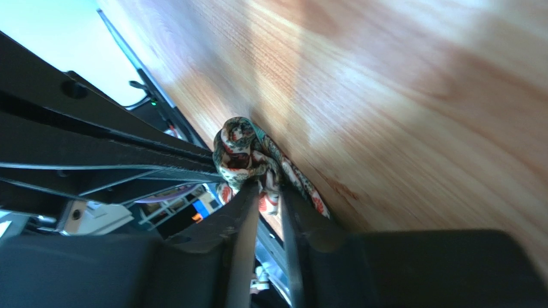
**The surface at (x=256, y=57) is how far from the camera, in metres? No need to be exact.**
0.10 m

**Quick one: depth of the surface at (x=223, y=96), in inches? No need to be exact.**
7 in

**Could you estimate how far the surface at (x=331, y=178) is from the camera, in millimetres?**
107 mm

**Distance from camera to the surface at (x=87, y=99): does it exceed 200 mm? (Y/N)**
N

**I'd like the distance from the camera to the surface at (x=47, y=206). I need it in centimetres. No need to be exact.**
15 cm

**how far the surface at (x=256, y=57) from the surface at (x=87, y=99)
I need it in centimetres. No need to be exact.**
8 cm

